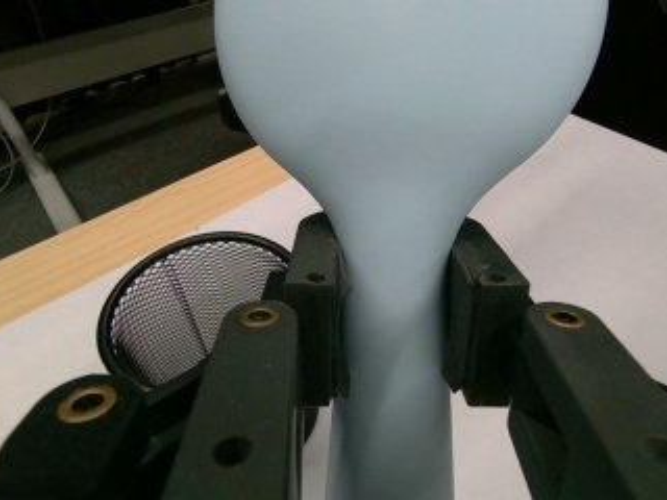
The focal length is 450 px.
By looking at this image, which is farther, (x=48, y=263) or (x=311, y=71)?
(x=48, y=263)

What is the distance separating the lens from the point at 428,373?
0.311 ft

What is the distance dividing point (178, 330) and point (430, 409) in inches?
7.31

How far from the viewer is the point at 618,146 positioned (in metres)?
0.44

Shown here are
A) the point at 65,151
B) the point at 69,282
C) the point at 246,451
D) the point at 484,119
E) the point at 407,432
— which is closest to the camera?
the point at 246,451

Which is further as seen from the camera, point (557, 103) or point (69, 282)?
point (69, 282)

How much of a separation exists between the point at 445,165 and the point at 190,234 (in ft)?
1.05

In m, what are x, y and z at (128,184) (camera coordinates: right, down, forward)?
(-0.662, -0.212, 1.494)

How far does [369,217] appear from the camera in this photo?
0.294ft

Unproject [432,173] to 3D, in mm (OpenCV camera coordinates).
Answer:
(18, -14, 82)

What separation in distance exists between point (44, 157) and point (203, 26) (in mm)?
715

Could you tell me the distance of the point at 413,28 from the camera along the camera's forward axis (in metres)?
0.07

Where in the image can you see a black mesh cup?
(190,303)

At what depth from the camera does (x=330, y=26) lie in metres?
0.07

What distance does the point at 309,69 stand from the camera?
0.08 metres

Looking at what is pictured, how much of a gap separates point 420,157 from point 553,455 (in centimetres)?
5.3

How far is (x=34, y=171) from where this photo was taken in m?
1.46

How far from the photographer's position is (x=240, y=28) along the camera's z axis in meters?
0.08
